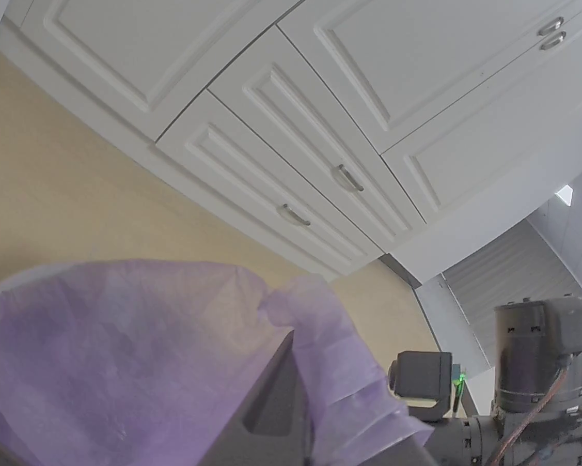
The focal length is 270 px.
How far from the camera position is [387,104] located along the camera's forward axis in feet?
1.750

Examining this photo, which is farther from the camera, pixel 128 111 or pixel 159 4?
pixel 128 111

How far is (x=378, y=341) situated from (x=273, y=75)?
1.144 m

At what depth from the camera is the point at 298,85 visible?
1.590ft

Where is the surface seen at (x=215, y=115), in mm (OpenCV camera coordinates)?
(-162, -239, 516)

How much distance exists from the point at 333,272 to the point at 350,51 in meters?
0.745

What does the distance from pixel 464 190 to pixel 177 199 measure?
0.869 metres

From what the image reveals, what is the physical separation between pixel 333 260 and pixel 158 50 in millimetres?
797

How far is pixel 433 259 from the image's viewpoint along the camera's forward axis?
2.128m

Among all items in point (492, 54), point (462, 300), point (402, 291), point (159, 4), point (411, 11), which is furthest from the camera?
point (462, 300)

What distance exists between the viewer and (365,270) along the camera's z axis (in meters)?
1.563

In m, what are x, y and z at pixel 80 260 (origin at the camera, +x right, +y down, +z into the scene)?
(-0.346, 0.054, 0.383)

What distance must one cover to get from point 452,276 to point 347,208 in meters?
6.108

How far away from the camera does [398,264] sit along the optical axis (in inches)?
82.00

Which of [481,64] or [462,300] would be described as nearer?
[481,64]

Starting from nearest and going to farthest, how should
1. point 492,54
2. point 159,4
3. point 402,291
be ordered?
point 159,4 < point 492,54 < point 402,291

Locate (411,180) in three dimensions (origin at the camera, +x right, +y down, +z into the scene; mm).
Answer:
(343, -146, 708)

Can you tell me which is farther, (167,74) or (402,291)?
(402,291)

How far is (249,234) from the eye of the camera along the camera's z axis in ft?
2.636

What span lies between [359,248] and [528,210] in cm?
212.4

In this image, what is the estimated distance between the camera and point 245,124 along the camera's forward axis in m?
0.538

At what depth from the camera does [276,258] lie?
0.873 meters

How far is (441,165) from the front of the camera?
0.681 m
